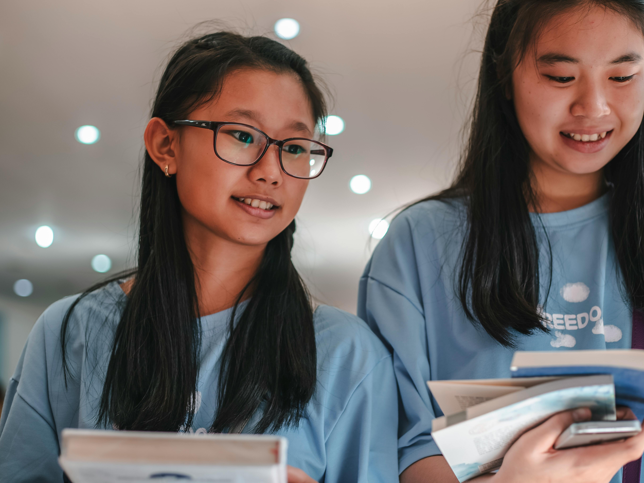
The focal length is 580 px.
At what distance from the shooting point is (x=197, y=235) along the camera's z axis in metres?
1.29

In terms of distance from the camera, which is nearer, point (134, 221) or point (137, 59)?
point (134, 221)

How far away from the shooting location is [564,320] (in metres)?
1.19

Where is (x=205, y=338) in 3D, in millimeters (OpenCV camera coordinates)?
(-240, 199, 1196)

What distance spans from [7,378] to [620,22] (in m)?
4.04

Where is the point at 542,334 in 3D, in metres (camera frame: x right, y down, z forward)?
(0.45, 0.19, 1.17)

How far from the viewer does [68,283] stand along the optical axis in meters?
3.14

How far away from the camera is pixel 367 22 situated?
202 cm

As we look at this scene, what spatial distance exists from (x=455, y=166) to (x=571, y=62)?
1.19 m

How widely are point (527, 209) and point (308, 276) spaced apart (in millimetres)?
1466

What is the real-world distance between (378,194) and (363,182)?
104mm

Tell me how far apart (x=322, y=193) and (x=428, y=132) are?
50 cm

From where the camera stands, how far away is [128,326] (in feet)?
3.87

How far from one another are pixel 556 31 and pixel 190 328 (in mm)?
945

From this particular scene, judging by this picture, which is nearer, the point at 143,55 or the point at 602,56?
the point at 602,56

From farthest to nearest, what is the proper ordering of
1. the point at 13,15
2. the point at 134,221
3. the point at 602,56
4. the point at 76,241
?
the point at 76,241 → the point at 13,15 → the point at 134,221 → the point at 602,56

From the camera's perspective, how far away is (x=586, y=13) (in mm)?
1138

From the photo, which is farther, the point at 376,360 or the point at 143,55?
the point at 143,55

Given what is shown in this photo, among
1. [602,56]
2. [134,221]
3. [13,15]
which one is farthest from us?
[13,15]

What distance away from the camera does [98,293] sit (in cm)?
129

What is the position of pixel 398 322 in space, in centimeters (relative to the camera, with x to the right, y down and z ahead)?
(16, 17, 125)

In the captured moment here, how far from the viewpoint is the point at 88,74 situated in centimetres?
213

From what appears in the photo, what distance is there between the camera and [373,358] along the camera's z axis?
1.20 metres
